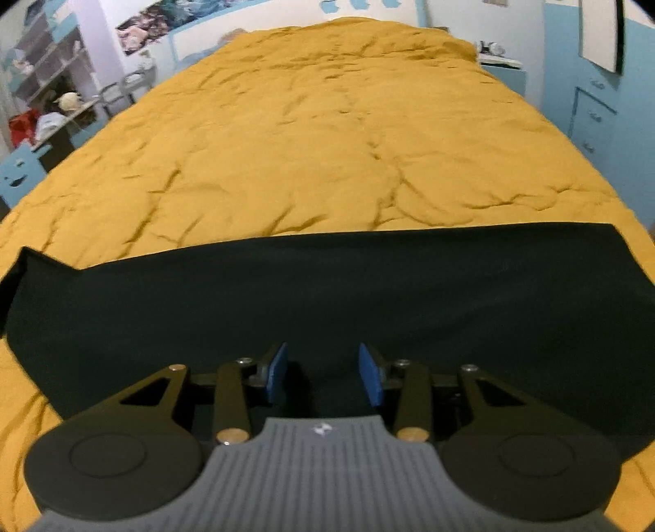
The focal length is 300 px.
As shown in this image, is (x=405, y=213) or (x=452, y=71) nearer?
(x=405, y=213)

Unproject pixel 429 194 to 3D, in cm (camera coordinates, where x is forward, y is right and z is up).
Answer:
(29.1, 10.8, 8.2)

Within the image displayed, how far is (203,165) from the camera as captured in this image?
1.496 ft

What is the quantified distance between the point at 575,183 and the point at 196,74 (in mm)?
1392

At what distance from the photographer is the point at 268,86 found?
0.81 meters

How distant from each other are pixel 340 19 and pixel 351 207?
1440 millimetres

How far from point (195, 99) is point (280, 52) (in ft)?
1.37

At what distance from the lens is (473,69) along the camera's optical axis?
0.69 meters

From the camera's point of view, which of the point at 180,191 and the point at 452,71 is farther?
the point at 452,71

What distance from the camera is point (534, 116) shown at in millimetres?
405

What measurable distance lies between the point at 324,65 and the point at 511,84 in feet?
3.23

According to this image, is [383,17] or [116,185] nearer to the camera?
[116,185]

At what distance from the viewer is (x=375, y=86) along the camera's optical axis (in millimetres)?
602

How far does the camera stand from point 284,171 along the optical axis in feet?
1.22

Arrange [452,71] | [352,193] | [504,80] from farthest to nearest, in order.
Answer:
[504,80] > [452,71] > [352,193]

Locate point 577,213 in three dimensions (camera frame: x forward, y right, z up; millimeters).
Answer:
(226, 256, 62)

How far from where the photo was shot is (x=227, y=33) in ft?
4.46

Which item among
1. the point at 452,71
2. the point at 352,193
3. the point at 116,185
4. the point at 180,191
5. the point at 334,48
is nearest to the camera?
the point at 352,193

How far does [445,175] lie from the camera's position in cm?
30.7

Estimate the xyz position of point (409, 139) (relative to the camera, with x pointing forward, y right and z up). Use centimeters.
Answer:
(37.6, 11.7, 18.3)

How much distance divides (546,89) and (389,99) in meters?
1.73

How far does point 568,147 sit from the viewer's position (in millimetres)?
328

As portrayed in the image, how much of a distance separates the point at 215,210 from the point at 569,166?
17.86 inches
